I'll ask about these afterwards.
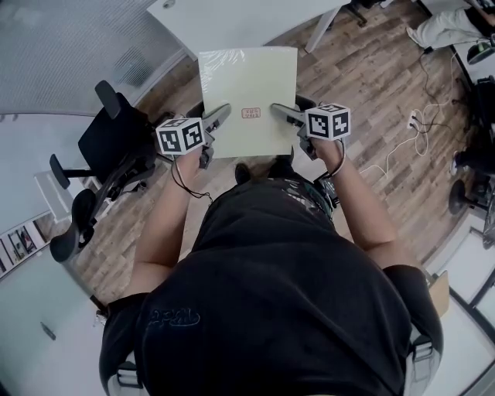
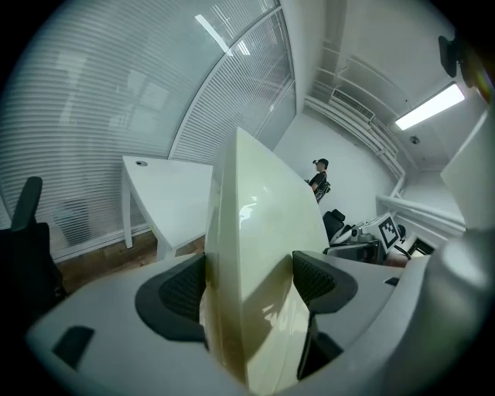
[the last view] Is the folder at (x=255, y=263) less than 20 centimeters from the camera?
Yes

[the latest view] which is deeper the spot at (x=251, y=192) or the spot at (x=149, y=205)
It would be the spot at (x=149, y=205).

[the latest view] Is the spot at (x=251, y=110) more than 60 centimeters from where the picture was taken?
Yes

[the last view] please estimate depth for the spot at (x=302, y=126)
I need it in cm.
Its depth is about 219.3 centimeters.

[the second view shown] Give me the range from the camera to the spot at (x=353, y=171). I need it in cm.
That's 203.8 centimeters.

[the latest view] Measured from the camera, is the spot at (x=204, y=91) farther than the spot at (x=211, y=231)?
Yes

